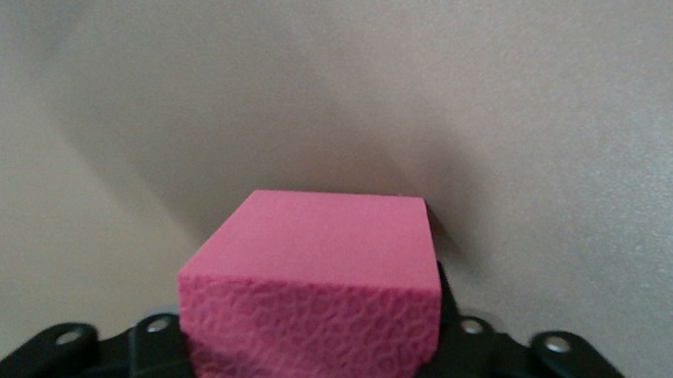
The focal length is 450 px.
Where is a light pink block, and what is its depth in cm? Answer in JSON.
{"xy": [312, 294], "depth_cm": 10.3}
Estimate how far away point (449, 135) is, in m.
0.15
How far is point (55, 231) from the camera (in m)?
0.19
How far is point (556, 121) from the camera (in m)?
0.14
